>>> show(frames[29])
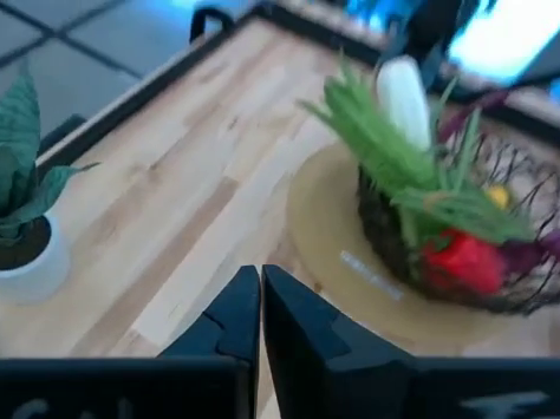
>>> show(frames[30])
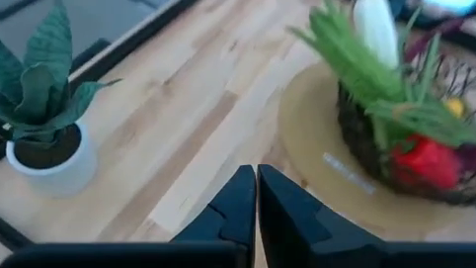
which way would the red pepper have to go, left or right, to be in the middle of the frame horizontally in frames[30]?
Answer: left
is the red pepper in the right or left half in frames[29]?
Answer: right
